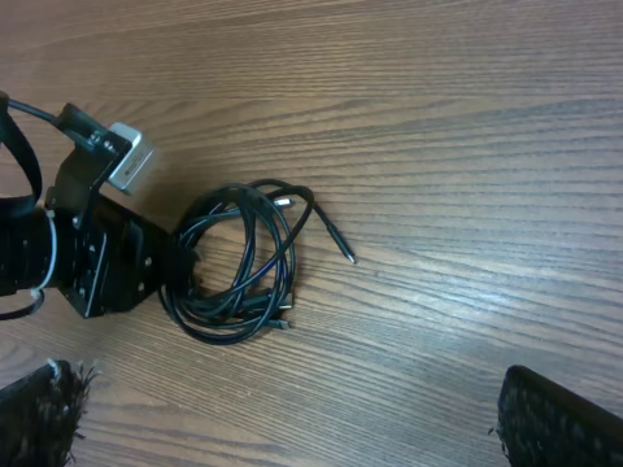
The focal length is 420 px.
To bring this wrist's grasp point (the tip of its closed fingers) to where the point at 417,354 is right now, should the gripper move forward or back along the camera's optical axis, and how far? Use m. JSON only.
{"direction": "forward", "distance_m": 0.203}

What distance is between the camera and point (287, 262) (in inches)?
13.38

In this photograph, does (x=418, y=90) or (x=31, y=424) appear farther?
(x=418, y=90)

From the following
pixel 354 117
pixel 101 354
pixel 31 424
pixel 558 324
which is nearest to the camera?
pixel 31 424

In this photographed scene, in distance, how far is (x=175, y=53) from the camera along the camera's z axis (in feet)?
1.451

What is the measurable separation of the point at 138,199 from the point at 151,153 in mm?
141

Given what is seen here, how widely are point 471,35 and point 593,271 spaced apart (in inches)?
7.67

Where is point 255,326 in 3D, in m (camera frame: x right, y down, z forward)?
(-0.044, 0.072, 0.328)

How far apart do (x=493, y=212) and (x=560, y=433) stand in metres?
0.240

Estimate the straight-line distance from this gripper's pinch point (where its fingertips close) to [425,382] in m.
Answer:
0.224

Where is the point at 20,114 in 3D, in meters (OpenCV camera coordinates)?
(-0.376, -0.153, 0.525)

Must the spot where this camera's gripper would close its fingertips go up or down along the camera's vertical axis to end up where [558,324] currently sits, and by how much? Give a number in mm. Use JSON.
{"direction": "down", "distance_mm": 24}

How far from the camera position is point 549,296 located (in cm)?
27.5

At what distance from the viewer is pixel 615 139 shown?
27.9 centimetres

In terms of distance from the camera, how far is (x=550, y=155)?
29.1 cm

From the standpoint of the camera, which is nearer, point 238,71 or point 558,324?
point 558,324

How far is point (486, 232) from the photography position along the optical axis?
0.974ft

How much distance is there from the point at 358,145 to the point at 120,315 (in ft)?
0.906

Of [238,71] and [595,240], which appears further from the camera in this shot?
[238,71]

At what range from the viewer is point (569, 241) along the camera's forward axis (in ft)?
0.910

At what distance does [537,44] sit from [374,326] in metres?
0.237

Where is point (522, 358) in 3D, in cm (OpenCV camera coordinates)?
(13.5, 8.0, 27.4)

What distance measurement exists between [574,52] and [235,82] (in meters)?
0.280

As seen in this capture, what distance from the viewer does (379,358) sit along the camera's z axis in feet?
1.005

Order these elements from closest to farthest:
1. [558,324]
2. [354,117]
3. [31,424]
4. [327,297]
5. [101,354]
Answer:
1. [31,424]
2. [558,324]
3. [327,297]
4. [354,117]
5. [101,354]

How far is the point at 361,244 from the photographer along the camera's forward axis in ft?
1.075

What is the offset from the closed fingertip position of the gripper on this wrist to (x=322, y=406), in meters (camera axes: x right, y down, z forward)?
(0.011, 0.095, 0.220)
